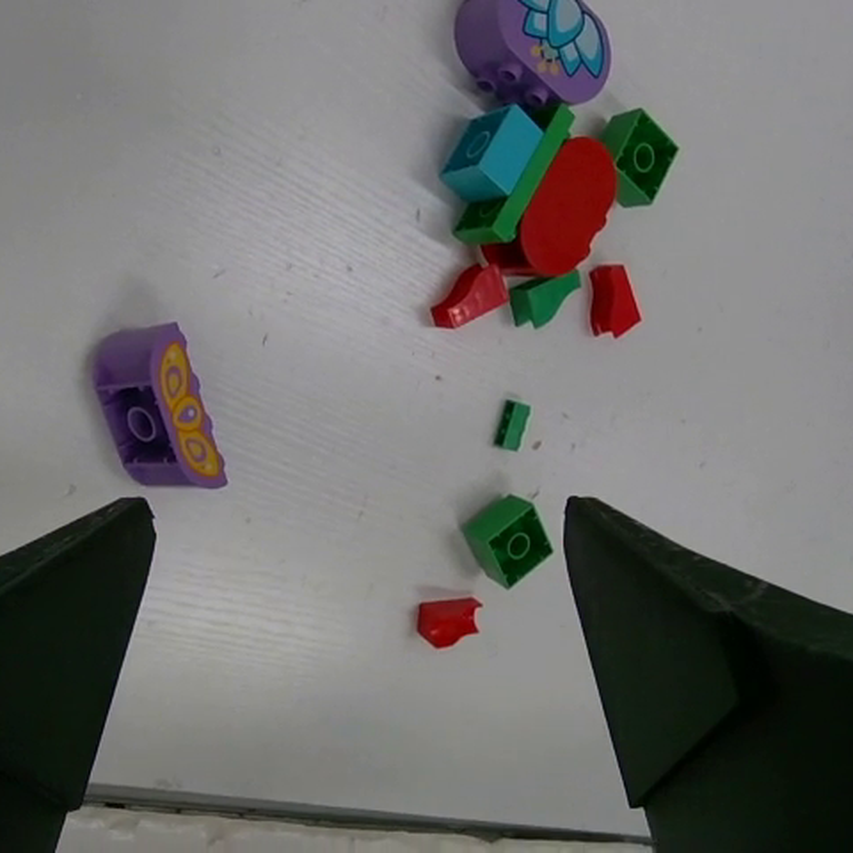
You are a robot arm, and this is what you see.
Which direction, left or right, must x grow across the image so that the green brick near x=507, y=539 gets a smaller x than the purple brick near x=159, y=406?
left
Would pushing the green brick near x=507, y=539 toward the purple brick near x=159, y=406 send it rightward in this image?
no
